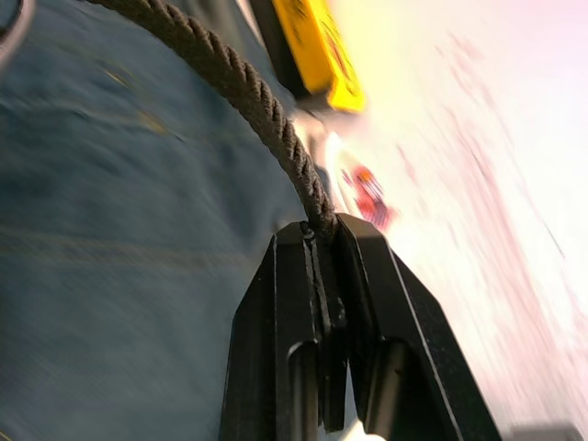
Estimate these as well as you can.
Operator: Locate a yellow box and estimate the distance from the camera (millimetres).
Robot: (317, 51), 460 mm
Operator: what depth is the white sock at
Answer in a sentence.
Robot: There isn't a white sock in this view.
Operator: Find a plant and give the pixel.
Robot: This photo doesn't show any plant.
